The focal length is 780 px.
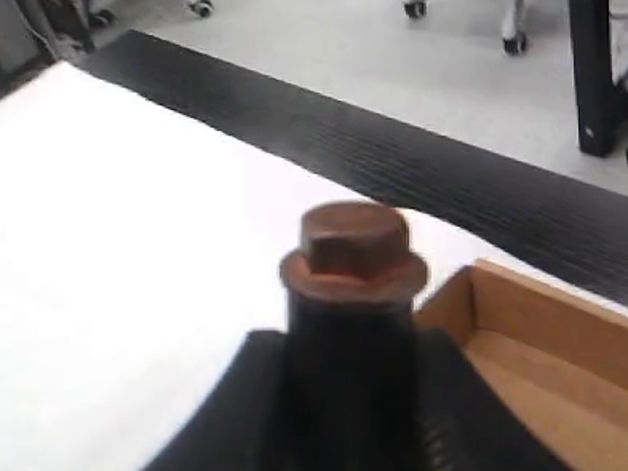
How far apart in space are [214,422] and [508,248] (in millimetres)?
354

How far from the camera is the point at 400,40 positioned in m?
2.01

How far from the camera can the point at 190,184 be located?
543mm

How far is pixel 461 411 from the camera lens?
0.09 metres

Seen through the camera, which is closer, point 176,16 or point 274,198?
point 274,198

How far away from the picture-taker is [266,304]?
44.0cm

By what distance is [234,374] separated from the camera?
102 mm

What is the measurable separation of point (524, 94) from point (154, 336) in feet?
4.62

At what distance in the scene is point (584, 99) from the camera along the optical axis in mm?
1411

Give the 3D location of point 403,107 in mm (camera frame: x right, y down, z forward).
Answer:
(206, -294, 1776)

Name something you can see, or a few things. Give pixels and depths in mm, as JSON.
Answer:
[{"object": "rusty bolt", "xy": [353, 253], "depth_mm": 102}, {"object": "black sleeve", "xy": [349, 401], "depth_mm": 105}]

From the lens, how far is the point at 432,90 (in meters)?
1.80

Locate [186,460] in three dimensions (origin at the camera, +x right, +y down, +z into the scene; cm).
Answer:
(-1.3, 2.3, 8.3)

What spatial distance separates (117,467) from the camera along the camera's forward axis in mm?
389

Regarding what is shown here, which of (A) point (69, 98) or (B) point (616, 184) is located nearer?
(A) point (69, 98)

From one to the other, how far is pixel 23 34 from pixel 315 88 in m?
0.99

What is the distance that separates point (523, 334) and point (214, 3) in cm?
228.2
